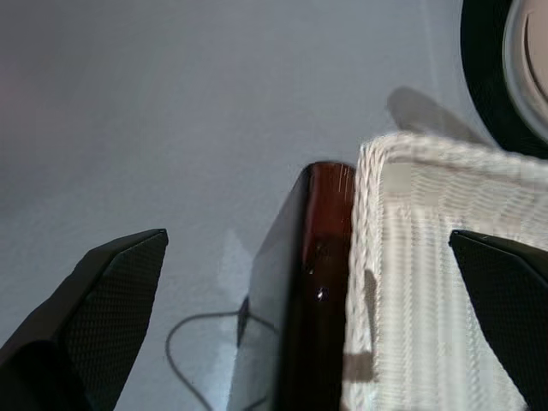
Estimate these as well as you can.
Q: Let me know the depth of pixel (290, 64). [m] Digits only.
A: 0.822
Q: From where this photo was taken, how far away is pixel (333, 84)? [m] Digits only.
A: 0.795
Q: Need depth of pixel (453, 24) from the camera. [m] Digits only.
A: 0.882
